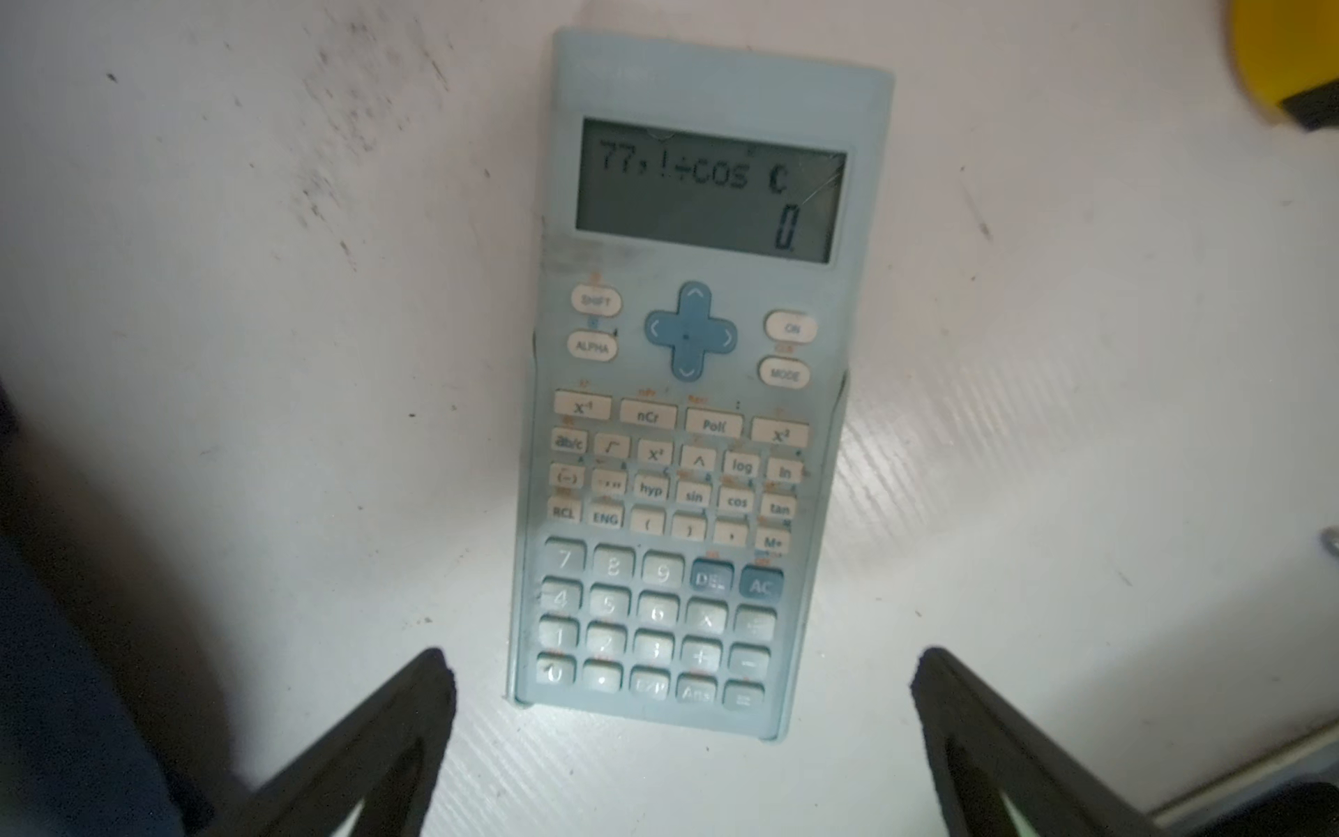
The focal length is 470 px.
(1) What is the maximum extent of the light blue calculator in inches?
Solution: Roughly 6.3 in at its longest.
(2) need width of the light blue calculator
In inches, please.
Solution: Something like 3.0 in.
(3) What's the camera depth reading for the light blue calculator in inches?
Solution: About 4.2 in from the camera.
